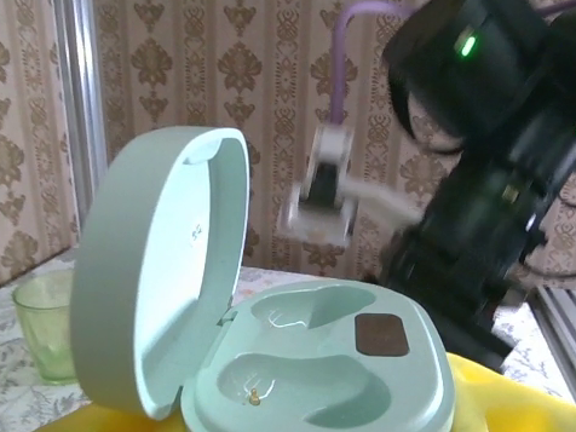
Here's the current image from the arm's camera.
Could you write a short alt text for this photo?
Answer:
An open mint-green case on yellow cloth in front of a blurred black robot arm and a patterned beige backdrop.
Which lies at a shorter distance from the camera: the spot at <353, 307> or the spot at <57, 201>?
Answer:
The spot at <353, 307>.
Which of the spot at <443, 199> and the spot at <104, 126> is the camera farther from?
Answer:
The spot at <104, 126>.
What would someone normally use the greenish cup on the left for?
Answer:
It is normally used for holding a drink.
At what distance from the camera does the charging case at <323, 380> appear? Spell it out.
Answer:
Seventy-one millimetres.
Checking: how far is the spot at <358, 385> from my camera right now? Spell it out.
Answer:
Sixty-nine millimetres.
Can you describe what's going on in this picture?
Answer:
A pale green case with a hinged lid stands open on bright yellow fabric, showing two rounded hollows and a brown square inside. Behind it is a blurry black robot arm, with a see-through green cup off to the left. The table has a floral covering, and the backdrop is patterned in beige and brown.
